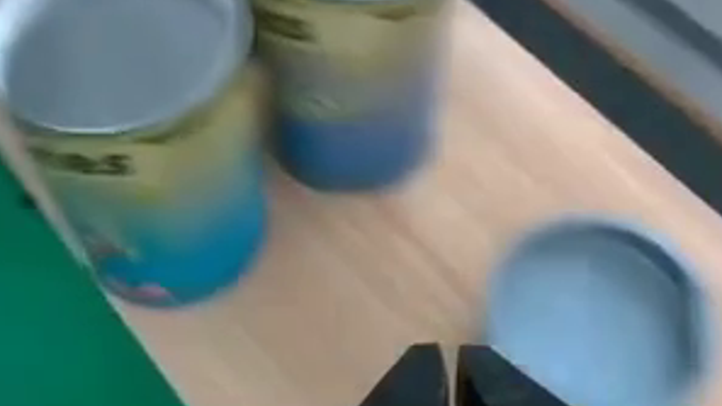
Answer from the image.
Q: What's the z-distance of the short plain can @ 601,314 from the camera? Use centimetres.
A: Somewhere near 27.1 cm.
Q: What's the distance to the point at 711,91 from the camera position? Use centimetres.
A: The camera is 158.1 cm from the point at 711,91.
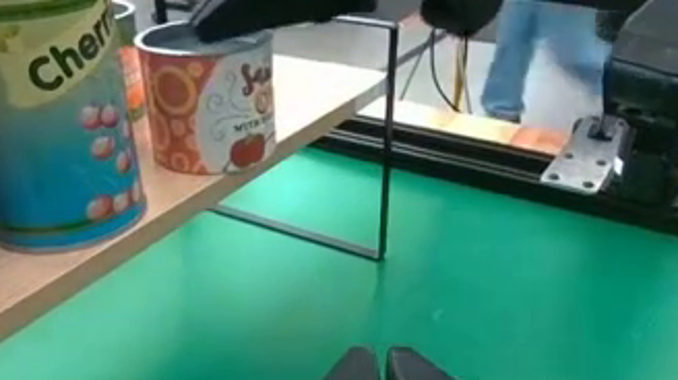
Q: What's the z-distance of the point at 534,139 from the camera? Use centimetres.
A: Somewhere near 71.4 cm.
Q: What's the distance to the point at 77,215 from the camera position? Use centimetres.
A: The camera is 25.5 cm from the point at 77,215.
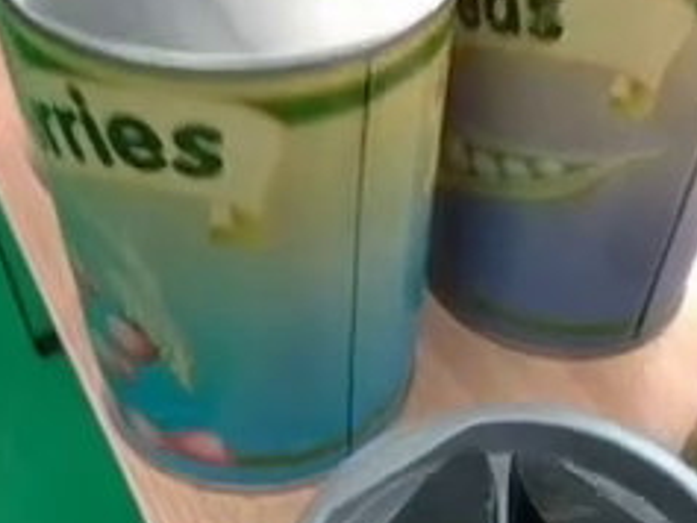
Q: What's the z-distance of the point at 492,39 from the camera? Use centimetres.
A: Somewhere near 17.3 cm.
Q: What's the distance to the point at 557,500 from the camera position? Use centimetres.
A: The camera is 8.7 cm from the point at 557,500.
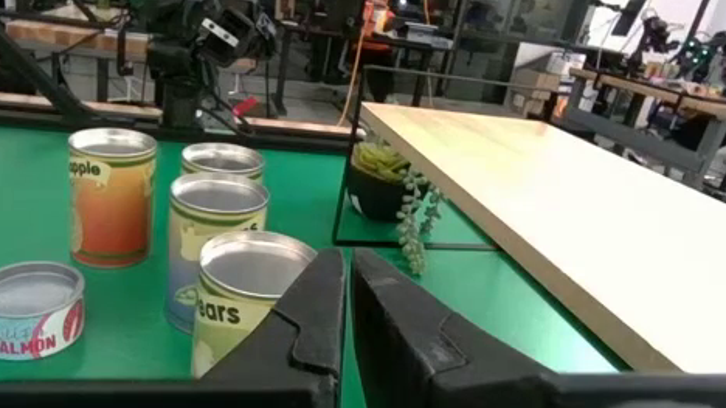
Q: What's the z-distance of the cans @ 235,278 from the camera? Use centimetres.
A: Somewhere near 26.2 cm.
Q: What's the distance to the point at 677,48 from the camera position? Use centimetres.
A: The camera is 344.0 cm from the point at 677,48.
